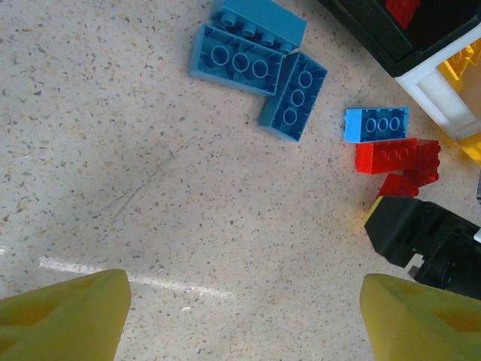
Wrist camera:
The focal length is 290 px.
In a left-right mirrored copy of the photo, which side of the small blue brick at <374, 124> is the blue lego at <286, 112> on, right or left?
A: left
B: right
B
Working right-to-left across the frame, which of the small blue brick at <374, 124> and the blue lego at <286, 112> gets handled last, the blue lego at <286, 112> or the small blue brick at <374, 124>?
A: the blue lego
B: the small blue brick
A
